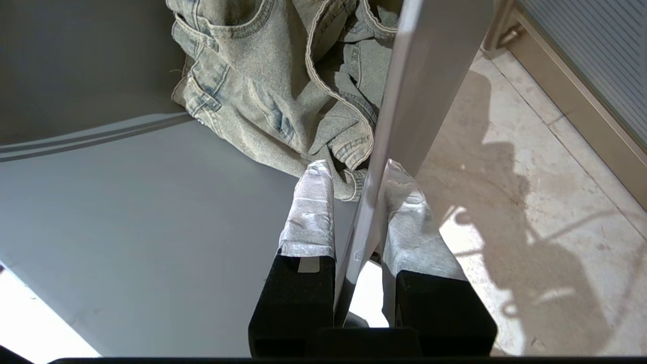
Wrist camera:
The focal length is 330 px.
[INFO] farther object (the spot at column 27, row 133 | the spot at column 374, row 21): The spot at column 27, row 133.
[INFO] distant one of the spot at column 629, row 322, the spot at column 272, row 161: The spot at column 629, row 322.
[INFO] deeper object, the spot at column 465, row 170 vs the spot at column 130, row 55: The spot at column 465, row 170.
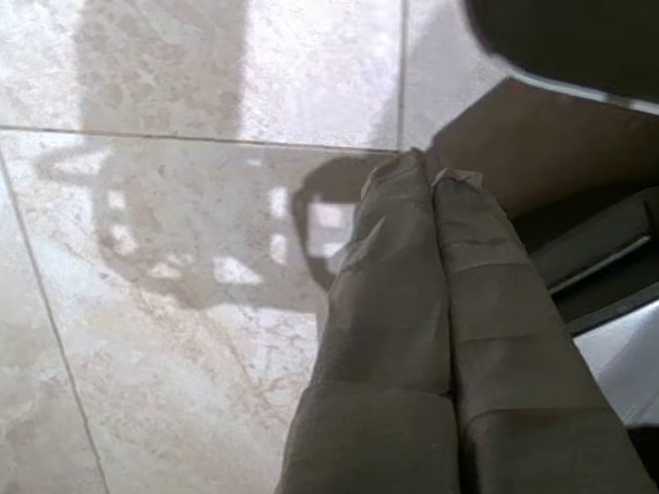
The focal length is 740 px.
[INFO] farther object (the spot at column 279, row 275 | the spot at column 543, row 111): The spot at column 279, row 275.
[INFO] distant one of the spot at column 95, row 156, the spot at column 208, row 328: The spot at column 208, row 328.
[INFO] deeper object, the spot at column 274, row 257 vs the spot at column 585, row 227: The spot at column 274, row 257.
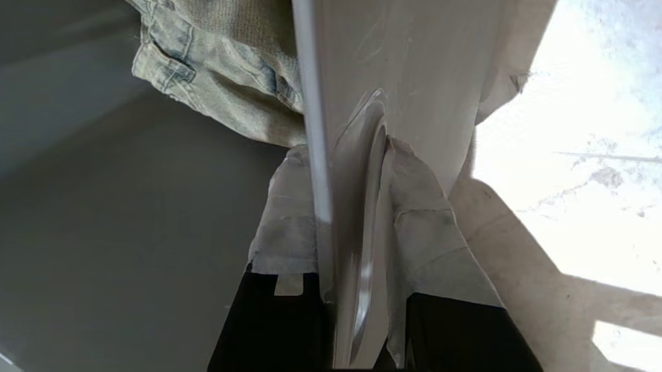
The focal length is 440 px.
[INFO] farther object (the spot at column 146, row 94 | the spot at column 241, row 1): The spot at column 146, row 94.
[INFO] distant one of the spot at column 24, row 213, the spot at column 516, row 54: The spot at column 516, row 54.
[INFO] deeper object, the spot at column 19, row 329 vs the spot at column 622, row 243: The spot at column 622, row 243.
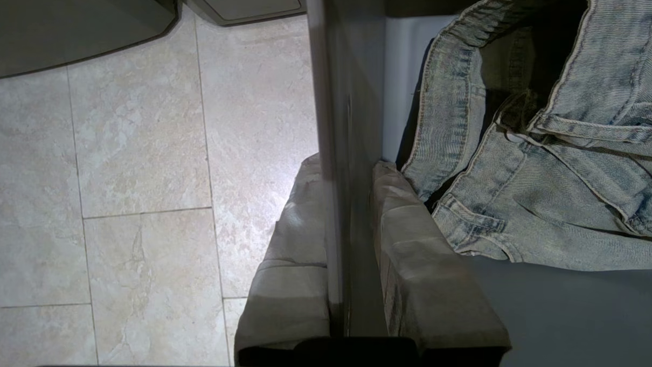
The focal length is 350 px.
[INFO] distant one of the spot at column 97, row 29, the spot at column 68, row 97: The spot at column 68, row 97.
